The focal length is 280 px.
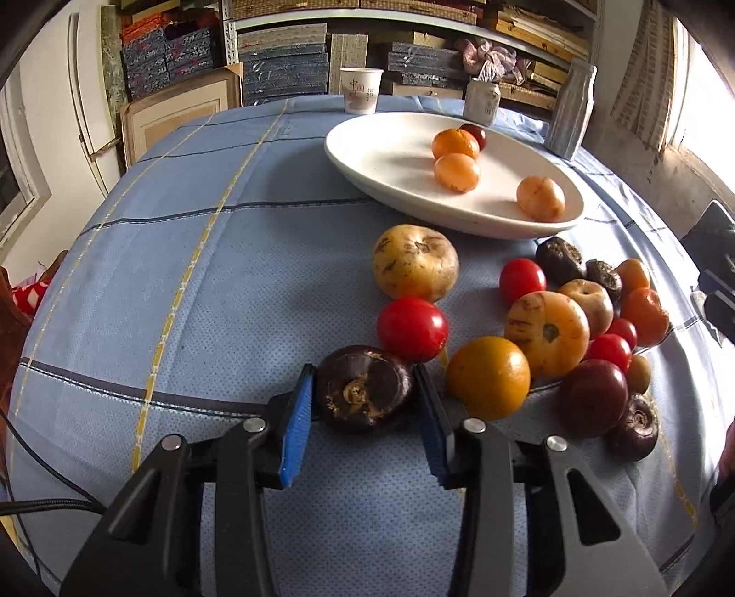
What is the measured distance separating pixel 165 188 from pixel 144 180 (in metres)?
0.062

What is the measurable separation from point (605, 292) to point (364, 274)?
153 mm

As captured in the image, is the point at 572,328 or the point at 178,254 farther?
the point at 178,254

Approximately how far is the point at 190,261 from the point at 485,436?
20.2 cm

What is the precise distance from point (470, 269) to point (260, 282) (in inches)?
5.28

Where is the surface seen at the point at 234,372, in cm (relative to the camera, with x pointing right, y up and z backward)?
(-6.4, -3.5, -12.8)

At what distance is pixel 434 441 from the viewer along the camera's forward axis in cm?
7.8

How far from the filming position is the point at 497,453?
2.45 inches

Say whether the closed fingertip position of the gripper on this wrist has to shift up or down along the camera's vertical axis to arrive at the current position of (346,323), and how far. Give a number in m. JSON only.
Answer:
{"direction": "up", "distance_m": 0.024}

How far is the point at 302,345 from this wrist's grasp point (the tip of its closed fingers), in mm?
35

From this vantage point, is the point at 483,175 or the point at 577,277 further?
the point at 483,175

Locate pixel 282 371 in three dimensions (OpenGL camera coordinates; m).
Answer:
(-0.039, -0.033, -0.130)

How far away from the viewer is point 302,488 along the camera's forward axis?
96mm

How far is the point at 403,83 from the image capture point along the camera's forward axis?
98.4 cm

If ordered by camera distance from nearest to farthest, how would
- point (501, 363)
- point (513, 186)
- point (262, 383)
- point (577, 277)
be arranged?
1. point (501, 363)
2. point (262, 383)
3. point (577, 277)
4. point (513, 186)

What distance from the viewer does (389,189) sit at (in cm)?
16.4

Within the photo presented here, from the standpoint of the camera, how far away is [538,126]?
0.474 meters

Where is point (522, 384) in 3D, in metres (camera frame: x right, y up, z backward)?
(0.064, -0.033, -0.098)

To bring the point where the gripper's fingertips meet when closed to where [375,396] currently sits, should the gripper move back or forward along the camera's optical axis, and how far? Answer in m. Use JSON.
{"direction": "back", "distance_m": 0.027}

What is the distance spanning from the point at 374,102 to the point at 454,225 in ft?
1.224

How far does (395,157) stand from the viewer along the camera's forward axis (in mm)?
261

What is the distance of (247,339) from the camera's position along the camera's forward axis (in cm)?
14.0

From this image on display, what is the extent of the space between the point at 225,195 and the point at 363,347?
206 millimetres

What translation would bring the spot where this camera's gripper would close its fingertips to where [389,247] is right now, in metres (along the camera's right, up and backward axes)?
(0.013, 0.061, -0.004)

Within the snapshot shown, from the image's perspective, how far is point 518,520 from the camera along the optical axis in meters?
0.083

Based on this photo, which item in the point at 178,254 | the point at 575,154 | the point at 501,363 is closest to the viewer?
the point at 501,363

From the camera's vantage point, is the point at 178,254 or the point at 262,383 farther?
the point at 178,254
